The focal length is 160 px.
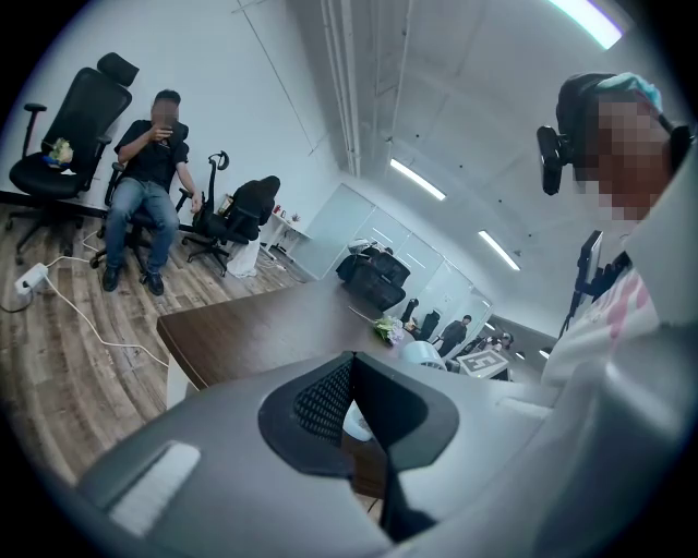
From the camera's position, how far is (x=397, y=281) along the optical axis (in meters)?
1.317

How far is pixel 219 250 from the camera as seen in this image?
1.608 metres

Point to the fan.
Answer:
[420, 354]

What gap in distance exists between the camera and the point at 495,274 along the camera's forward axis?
3807mm

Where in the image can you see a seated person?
[147, 184]

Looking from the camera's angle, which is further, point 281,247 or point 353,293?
point 281,247

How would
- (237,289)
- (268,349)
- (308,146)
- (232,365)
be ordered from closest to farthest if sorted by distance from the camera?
(232,365) → (268,349) → (237,289) → (308,146)

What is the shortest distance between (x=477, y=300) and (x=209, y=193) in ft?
18.726

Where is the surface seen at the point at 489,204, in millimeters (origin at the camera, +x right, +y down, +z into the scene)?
(2943, -1487, 2758)

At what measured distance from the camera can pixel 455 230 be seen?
3851mm

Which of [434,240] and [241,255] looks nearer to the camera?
[241,255]

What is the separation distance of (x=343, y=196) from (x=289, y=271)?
2344 millimetres

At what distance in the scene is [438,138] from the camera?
7.874 ft

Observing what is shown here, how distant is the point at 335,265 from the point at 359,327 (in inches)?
133.30

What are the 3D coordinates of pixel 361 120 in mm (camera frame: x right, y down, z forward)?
(214, -3245, 2724)

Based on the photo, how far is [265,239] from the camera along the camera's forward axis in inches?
126.83

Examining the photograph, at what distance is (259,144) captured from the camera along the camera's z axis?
5.473 ft

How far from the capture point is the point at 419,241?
3909 millimetres

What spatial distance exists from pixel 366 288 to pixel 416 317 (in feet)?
10.206
